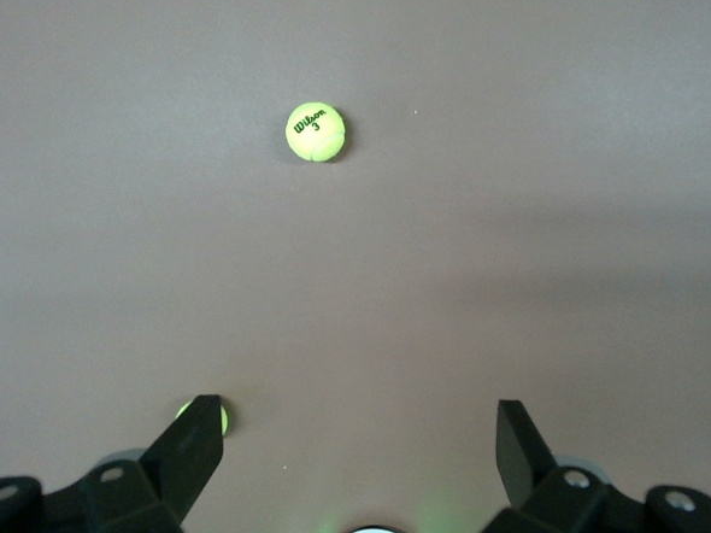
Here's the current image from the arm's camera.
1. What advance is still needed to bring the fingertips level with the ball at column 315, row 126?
376 mm
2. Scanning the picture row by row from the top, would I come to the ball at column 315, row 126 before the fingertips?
yes
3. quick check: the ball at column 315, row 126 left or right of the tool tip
left
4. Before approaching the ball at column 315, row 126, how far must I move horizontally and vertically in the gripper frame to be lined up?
74 mm left and 168 mm up
